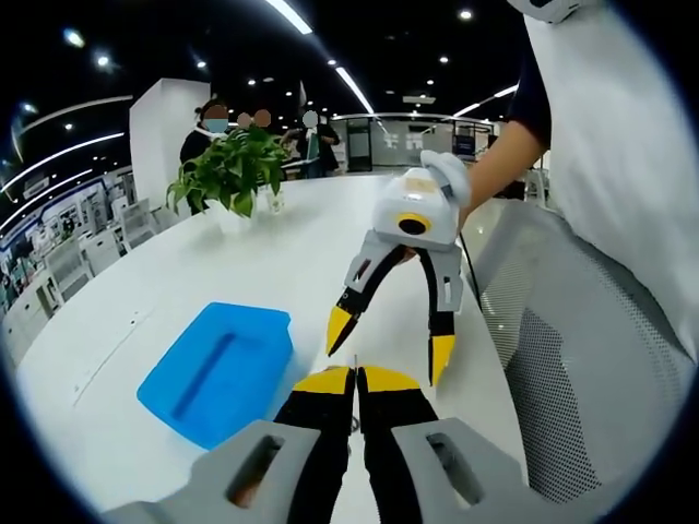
Q1. Which is nearer to the camera, would you say: the point at column 416, row 282 or the point at column 480, row 332?
A1. point at column 480, row 332

Q2. Would the point at column 233, row 254 be more than 100 cm from the camera in this shot?
A2. no

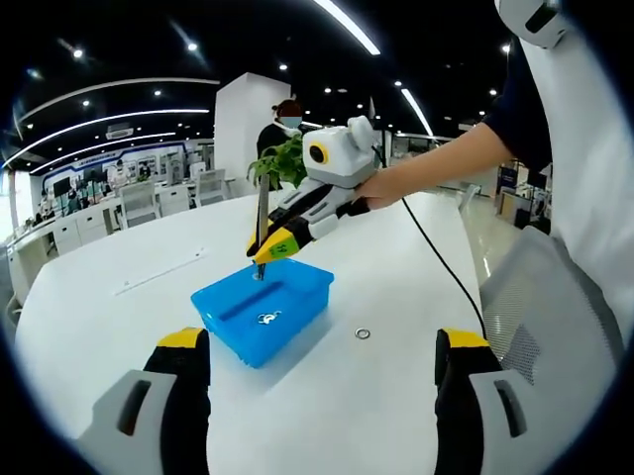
Q3. Which is nearer to the camera, would you say: the point at column 351, row 237 or the point at column 236, row 97?
A3. point at column 351, row 237

Q4. Would the point at column 270, row 151 be more than 140 cm from the camera in this shot?
A4. no

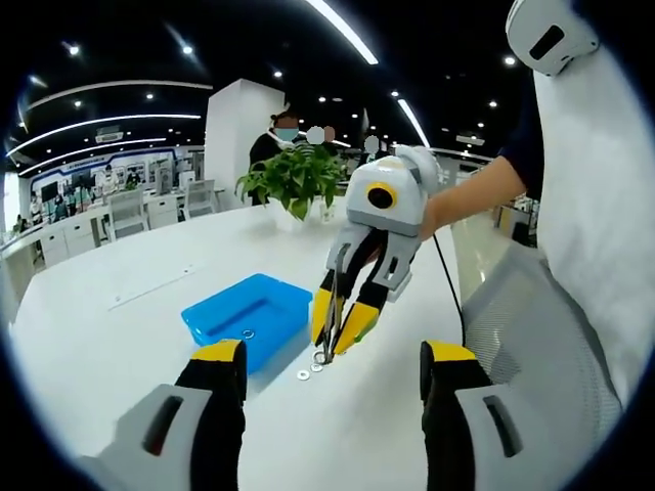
Q5. Which is nearer to the camera, would you say: the point at column 229, row 158 or the point at column 385, row 170?
A5. point at column 385, row 170

Q6. Would the point at column 230, row 223 be more than 200 cm from the camera in this shot?
A6. no

